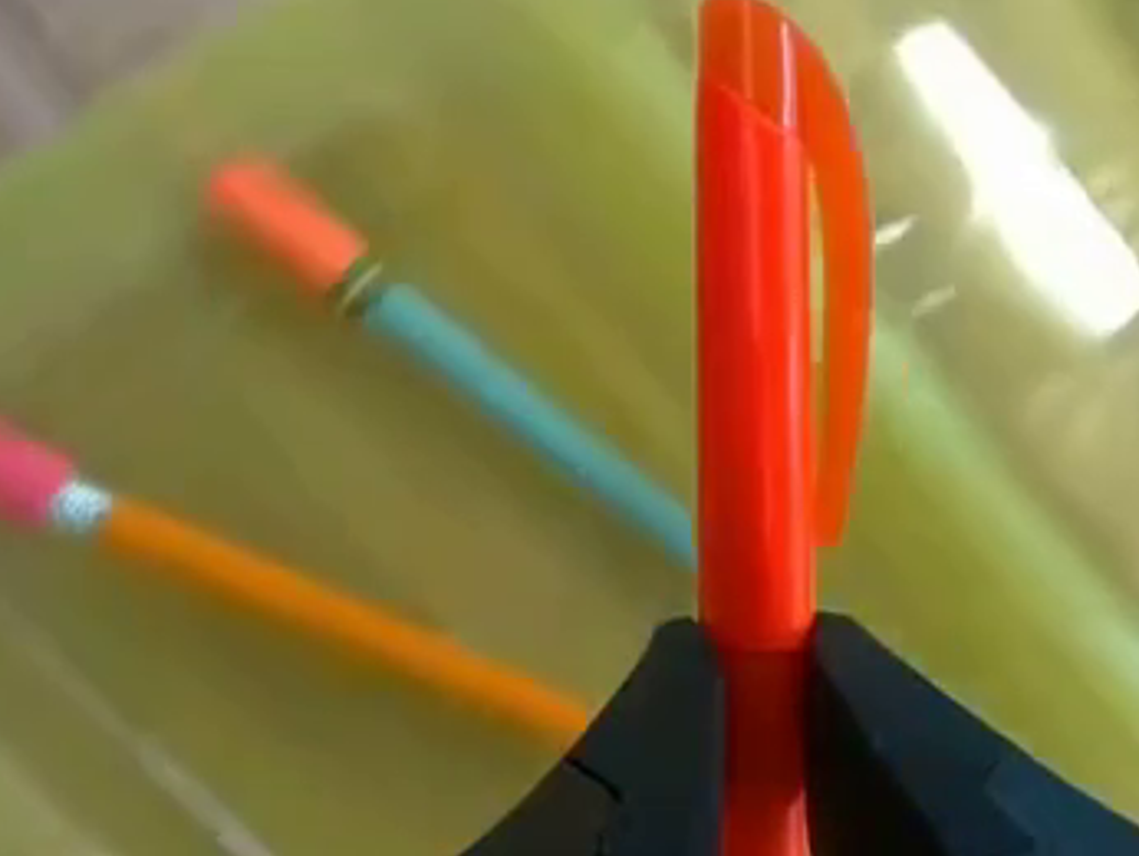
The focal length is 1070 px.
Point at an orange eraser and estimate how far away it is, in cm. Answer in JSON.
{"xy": [278, 212], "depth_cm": 17.2}
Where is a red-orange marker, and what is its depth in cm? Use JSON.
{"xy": [775, 120], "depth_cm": 9.8}
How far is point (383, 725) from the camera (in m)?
0.179
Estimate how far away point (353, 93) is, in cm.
18.5
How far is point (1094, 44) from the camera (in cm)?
24.0
